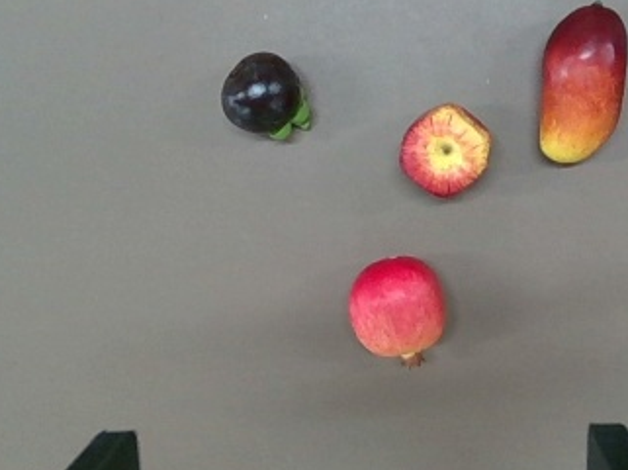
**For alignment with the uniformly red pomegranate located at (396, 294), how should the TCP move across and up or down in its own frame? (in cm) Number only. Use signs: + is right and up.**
(-0.6, -7.7)

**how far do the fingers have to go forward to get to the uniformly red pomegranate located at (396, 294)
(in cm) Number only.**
40.3

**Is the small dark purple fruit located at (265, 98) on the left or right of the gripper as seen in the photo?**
left

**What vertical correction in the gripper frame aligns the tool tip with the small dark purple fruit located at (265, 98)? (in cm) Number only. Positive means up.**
7.0

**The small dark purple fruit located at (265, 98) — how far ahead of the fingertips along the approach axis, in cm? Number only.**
41.3

